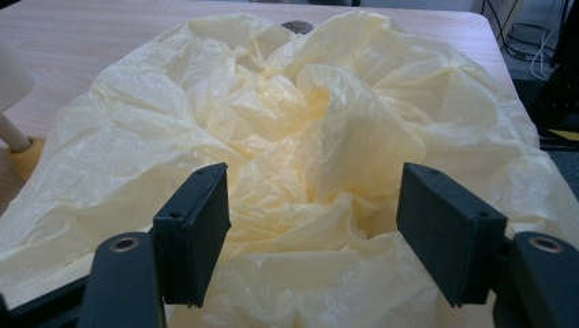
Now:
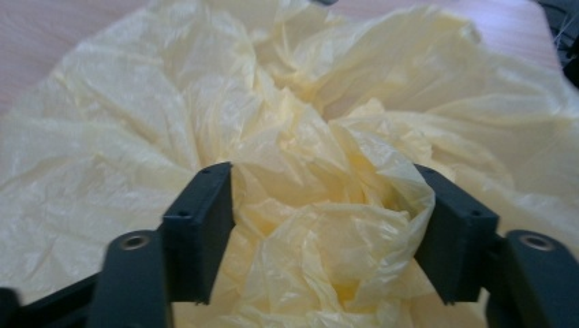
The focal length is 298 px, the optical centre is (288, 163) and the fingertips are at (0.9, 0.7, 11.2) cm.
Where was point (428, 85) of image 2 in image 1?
[372, 70]
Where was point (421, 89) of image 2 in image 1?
[366, 73]
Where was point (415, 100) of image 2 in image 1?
[366, 84]
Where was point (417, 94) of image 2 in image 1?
[364, 77]
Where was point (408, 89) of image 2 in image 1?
[357, 75]
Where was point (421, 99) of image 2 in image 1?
[367, 80]
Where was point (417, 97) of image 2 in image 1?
[364, 79]
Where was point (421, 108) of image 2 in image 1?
[369, 85]
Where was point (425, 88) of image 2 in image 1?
[371, 72]
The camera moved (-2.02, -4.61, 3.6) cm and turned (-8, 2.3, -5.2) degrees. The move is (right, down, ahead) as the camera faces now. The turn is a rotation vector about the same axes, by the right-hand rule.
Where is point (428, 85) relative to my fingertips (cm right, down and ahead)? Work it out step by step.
In image 1: (372, 70)
Lens distortion: small
With the camera's turn undone = (372, 70) rotated by (8, -2.3, 5.2) degrees = (374, 31)
Shift in x = 374 - 428 = -54 px
Pixels from centre = 374 - 288 = 86 px
Depth = (focal length * move right - pixels from centre * move ahead) / shift = (298 * (-2.02) - 86 * 3.6) / (-54) = (-601.96 - 309.6) / (-54) = -911.56 / (-54) = 16.9 cm
Right of the camera = (x - centre x) * depth / focal length = (428 - 288) * 16.9 / 298 = 7.9 cm
Down from the camera = (y - centre y) * depth / focal length = (85 - 163) * 16.9 / 298 = -4.4 cm
Offset = (right, down, depth) - fingertips = (7.9, -4.4, 16.9) - (0.9, 0.7, 11.2) = (7.0, -5.1, 5.7) cm
Between the fingers? no
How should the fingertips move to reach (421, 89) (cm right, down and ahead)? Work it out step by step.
In image 1: (366, 73)
Lens distortion: small
With the camera's turn undone = (366, 73) rotated by (8, -2.3, 5.2) degrees = (367, 34)
Shift in y = 34 - 89 = -55 px
Pixels from centre = 34 - 163 = -129 px
Depth = (focal length * move down - pixels from centre * move ahead) / shift = (298 * (-4.61) - (-129) * 3.6) / (-55) = (-1373.78 - (-464.4)) / (-55) = -909.38 / (-55) = 16.5 cm
Right of the camera = (x - centre x) * depth / focal length = (421 - 288) * 16.5 / 298 = 7.4 cm
Down from the camera = (y - centre y) * depth / focal length = (89 - 163) * 16.5 / 298 = -4.1 cm
Offset = (right, down, depth) - fingertips = (7.4, -4.1, 16.5) - (0.9, 0.7, 11.2) = (6.5, -4.8, 5.3) cm
Between the fingers? no
